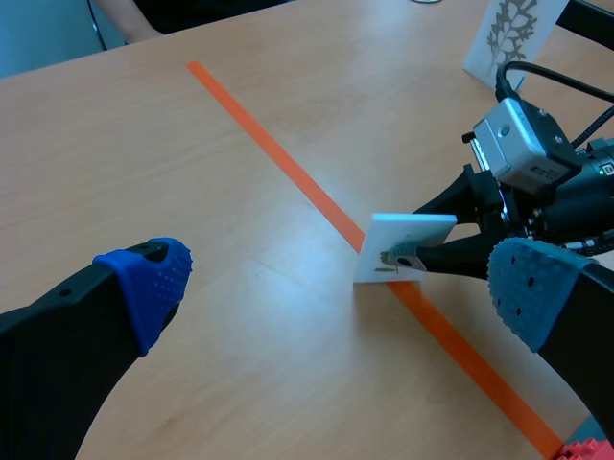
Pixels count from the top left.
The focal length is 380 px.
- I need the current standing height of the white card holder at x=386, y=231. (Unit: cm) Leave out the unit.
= 9.3
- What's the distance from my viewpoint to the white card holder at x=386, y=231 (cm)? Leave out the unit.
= 26.6
